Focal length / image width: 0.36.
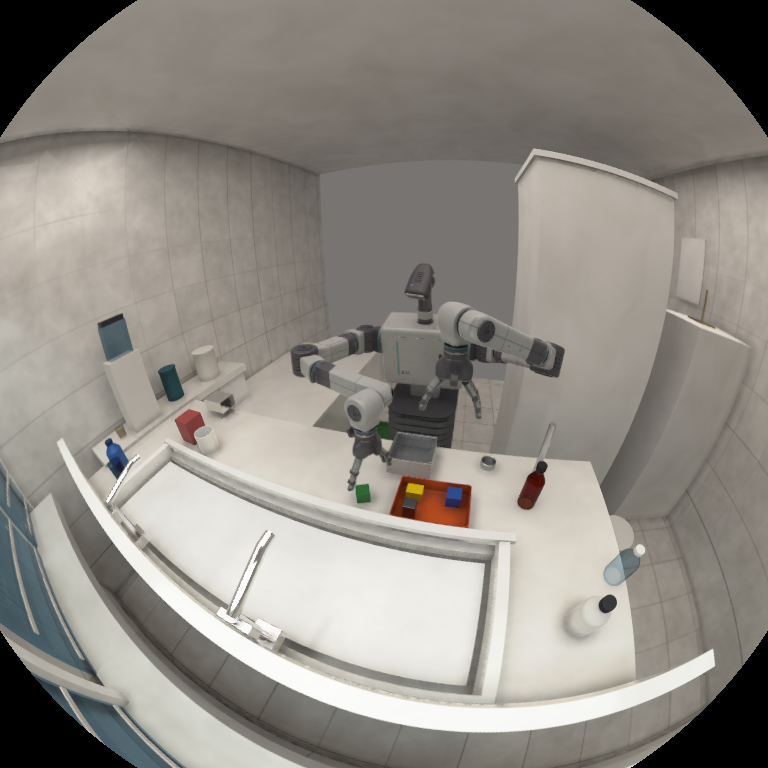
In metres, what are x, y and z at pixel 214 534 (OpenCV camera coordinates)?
(-0.499, 0.443, 0.618)

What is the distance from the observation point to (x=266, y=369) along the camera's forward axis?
2.348 meters

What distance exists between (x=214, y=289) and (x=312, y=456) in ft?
5.214

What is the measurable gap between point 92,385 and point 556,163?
2.425m

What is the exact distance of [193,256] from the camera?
1.457 metres

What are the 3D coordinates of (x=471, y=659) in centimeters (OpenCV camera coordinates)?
(17.9, 56.3, 33.8)

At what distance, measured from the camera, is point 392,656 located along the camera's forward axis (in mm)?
364

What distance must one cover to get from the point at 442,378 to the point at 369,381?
20.3cm

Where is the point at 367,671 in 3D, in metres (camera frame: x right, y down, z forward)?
(-0.034, 0.595, 0.345)

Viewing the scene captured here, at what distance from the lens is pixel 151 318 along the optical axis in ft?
4.088

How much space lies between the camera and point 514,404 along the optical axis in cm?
125.0

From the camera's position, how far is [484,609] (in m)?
0.460

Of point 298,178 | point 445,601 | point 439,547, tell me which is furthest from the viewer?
point 298,178

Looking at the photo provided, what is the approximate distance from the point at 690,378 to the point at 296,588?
192.1 cm

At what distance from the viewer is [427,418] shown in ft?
3.805

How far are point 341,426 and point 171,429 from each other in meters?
1.208

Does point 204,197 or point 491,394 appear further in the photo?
point 491,394

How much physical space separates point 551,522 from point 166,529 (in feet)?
3.933

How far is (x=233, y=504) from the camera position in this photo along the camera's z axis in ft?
2.394

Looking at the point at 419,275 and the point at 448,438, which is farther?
the point at 448,438

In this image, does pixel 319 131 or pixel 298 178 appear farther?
pixel 298 178

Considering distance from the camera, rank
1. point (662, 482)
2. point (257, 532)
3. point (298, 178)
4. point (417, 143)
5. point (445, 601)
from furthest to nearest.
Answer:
1. point (298, 178)
2. point (417, 143)
3. point (662, 482)
4. point (257, 532)
5. point (445, 601)

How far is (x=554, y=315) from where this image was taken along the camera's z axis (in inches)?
37.80
